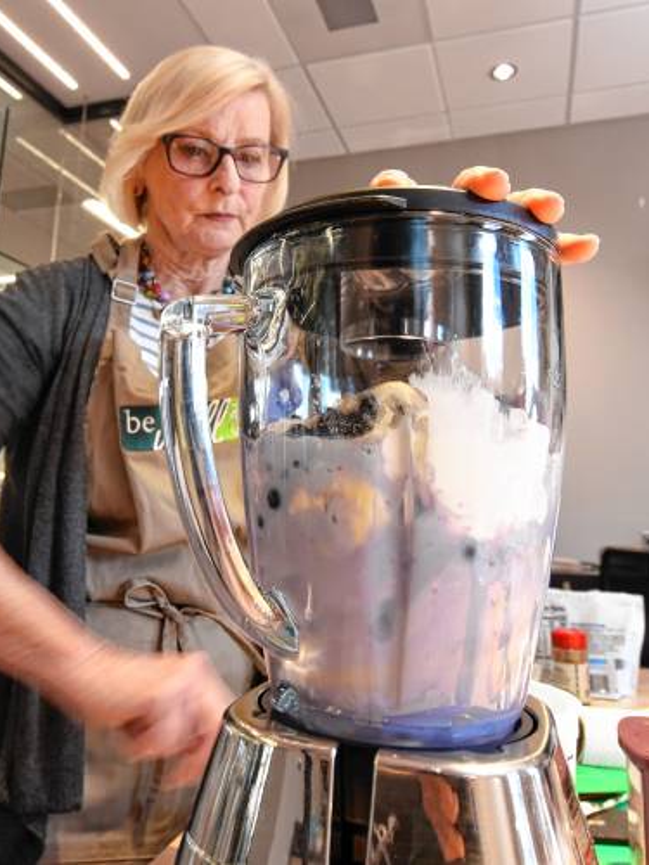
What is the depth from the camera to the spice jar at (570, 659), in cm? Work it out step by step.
Edge pixels: (581, 628), (581, 701)
Physical size parallel to the image plane ≈ 8.6 cm
Size in the image = 701 − 628 = 73 px
Focal length ≈ 650 px
Distance from the camera = focal length × physical size / size in the image = 650 × 8.6 / 73 = 76.6 cm
